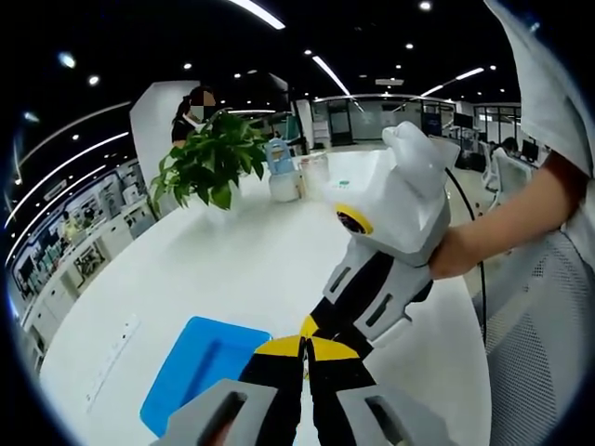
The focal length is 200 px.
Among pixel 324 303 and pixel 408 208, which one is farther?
pixel 324 303

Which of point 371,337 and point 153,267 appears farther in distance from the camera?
point 153,267

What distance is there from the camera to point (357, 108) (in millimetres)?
4600

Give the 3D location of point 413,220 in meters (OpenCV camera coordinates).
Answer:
(0.060, -0.011, 0.100)

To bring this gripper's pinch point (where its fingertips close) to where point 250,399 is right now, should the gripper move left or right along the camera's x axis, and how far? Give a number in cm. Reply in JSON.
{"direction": "left", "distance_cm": 2.2}

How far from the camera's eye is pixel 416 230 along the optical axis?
0.328ft

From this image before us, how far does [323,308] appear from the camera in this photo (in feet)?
0.536

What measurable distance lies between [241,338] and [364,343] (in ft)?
0.488

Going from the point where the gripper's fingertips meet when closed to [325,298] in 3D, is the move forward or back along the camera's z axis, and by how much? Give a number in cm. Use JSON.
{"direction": "forward", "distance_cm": 5.2}

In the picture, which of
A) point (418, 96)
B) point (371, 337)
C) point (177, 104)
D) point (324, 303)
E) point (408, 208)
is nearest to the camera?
point (408, 208)

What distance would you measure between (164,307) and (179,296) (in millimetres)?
44

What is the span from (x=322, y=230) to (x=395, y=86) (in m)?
6.260

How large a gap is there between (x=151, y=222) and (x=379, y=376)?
148.60 inches

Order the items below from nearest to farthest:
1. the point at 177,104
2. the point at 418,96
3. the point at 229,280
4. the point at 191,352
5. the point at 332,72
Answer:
the point at 191,352
the point at 229,280
the point at 177,104
the point at 332,72
the point at 418,96

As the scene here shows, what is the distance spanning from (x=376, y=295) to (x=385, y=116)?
244.80 inches

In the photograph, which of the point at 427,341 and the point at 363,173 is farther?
the point at 427,341

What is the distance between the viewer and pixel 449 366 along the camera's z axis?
14.7 centimetres

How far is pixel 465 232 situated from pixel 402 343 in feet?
0.488

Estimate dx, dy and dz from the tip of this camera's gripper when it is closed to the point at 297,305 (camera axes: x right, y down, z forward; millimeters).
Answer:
(-20, 38, 163)

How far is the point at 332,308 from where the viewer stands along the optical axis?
0.157 m

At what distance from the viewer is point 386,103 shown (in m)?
4.404

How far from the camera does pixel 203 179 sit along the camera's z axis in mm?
445

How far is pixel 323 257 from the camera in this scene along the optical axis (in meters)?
0.364

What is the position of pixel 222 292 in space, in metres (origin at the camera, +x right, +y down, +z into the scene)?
(-0.155, 0.095, 0.323)

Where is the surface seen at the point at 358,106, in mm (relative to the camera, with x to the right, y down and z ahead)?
(1452, -3860, 4567)

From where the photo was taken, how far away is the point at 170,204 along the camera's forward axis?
2476 millimetres

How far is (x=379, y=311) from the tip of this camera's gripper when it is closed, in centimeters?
5.0
